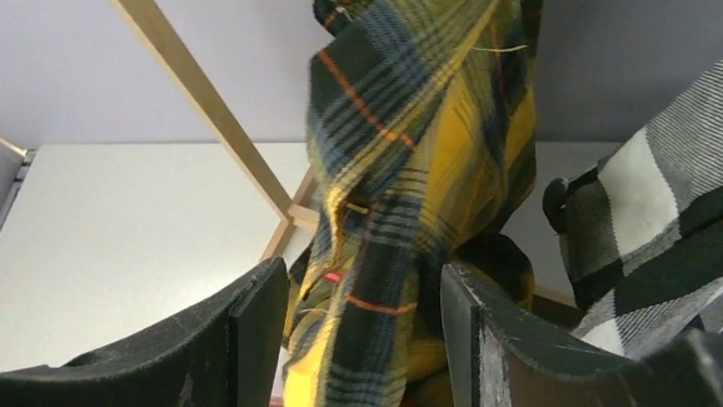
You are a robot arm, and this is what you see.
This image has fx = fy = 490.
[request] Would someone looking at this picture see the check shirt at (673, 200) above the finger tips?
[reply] Yes.
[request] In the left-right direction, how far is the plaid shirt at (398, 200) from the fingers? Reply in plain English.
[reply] Roughly 0.008 meters to the right for the plaid shirt at (398, 200).
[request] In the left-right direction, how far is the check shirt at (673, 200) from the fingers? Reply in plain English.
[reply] Roughly 0.106 meters to the right for the check shirt at (673, 200).
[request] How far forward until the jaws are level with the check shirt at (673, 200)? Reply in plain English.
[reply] It's 0.030 meters.
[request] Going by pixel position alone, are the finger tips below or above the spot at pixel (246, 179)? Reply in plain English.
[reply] The finger tips appear below the spot at pixel (246, 179) in the 2D image.
